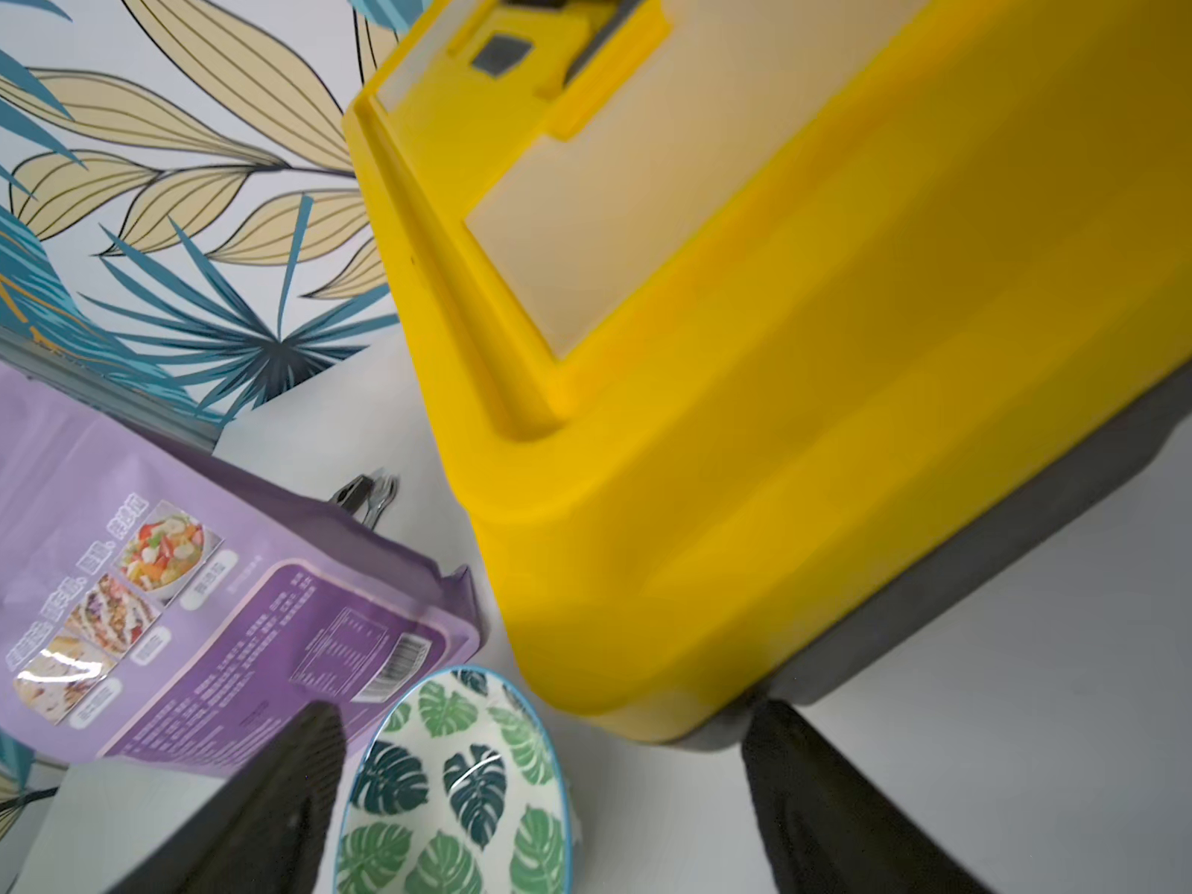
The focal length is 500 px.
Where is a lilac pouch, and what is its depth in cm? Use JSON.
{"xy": [155, 600], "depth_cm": 22.7}
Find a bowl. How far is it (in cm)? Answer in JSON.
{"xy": [458, 808], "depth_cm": 23.7}
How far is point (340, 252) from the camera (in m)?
0.506
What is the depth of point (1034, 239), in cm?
6.4
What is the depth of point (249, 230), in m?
0.495
